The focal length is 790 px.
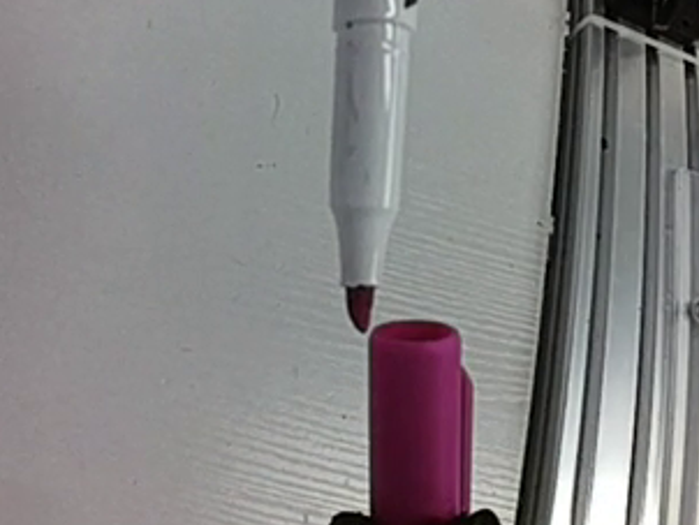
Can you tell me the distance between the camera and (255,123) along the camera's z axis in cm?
36.5

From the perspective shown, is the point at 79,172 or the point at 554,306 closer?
the point at 79,172

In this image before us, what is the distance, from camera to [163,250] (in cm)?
33.2

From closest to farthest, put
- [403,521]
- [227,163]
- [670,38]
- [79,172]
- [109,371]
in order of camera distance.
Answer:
[403,521] → [109,371] → [79,172] → [227,163] → [670,38]

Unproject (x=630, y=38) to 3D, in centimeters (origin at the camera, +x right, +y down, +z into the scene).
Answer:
(17.0, -13.4, 44.2)

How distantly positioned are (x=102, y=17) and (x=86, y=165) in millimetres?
80

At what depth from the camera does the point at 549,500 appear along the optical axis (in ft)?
1.096

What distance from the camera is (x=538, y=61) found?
1.411ft

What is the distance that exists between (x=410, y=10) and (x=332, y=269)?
267mm

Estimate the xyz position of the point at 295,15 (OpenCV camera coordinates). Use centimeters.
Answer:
(-2.9, -12.7, 39.2)

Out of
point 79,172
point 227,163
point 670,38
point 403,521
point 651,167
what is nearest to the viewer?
point 403,521

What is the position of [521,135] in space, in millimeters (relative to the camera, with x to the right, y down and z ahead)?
(91, -67, 407)

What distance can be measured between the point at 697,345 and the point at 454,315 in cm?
13.3

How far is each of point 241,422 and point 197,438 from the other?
19 millimetres

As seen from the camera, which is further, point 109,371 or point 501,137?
point 501,137

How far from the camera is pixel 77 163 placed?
0.333 metres

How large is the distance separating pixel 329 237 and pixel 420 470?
10.58 inches

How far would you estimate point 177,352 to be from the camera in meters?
0.320

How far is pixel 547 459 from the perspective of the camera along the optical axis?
0.345m

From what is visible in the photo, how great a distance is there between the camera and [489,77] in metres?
0.415

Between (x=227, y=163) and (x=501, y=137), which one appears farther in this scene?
(x=501, y=137)

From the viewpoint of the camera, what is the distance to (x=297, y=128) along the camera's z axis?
37.1 cm

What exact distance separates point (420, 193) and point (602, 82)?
0.139m
